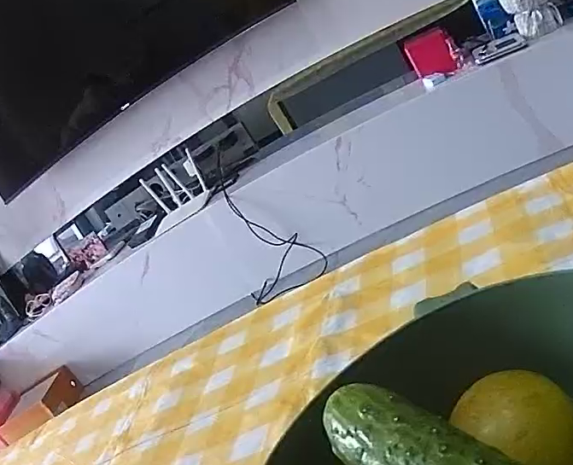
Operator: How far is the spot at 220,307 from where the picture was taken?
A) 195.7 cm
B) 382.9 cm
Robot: A) 195.7 cm
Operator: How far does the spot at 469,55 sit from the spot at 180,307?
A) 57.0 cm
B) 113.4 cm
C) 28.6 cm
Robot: B) 113.4 cm
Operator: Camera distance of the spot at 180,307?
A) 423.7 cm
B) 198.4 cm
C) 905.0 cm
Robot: B) 198.4 cm
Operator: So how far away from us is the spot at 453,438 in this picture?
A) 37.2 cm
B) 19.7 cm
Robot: B) 19.7 cm
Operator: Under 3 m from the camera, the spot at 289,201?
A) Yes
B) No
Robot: A) Yes
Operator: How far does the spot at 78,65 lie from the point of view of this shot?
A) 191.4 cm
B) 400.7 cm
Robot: A) 191.4 cm
